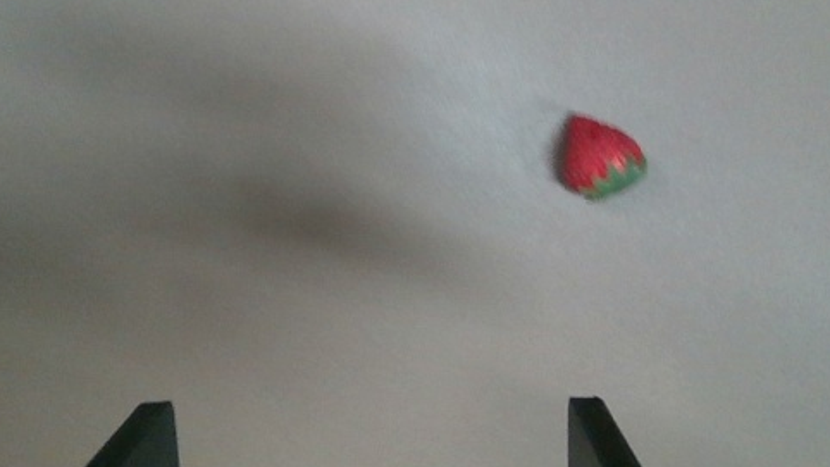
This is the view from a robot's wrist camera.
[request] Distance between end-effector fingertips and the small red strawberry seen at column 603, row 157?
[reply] About 144 mm.
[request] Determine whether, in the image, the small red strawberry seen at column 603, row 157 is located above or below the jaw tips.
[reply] Above.
